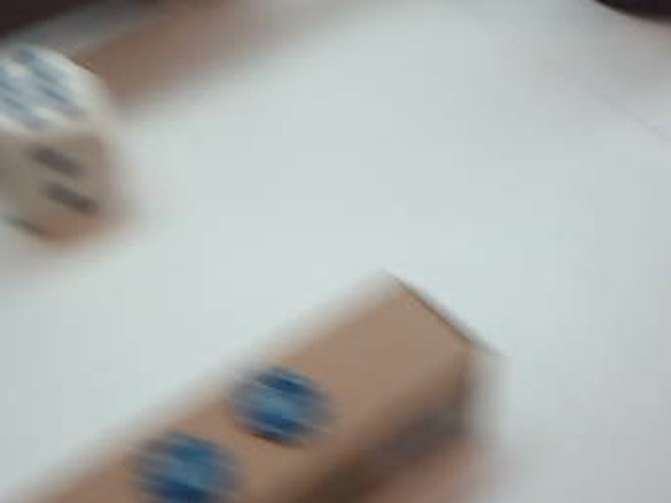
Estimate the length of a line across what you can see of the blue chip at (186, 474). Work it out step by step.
Actual size ≈ 4.5 cm
Edges: (137, 474), (235, 474)
Size in the image = 235 − 137 = 98 px
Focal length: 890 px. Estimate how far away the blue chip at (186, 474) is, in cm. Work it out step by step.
Distance = focal length × actual size / size in the image = 890 × 4.5 / 98 = 40.9 cm
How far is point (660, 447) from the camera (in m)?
0.473
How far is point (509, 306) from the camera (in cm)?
54.5
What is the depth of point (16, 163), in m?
0.564
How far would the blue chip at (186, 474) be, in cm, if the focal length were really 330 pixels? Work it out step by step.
Distance = focal length × actual size / size in the image = 330 × 4.5 / 98 = 15.2 cm
